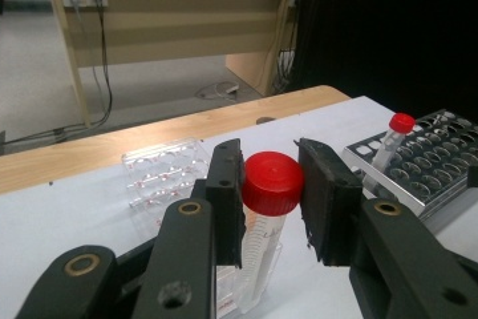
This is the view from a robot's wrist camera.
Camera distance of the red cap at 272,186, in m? Roughly 0.094 m.
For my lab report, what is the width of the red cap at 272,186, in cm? 1.9 cm or so.
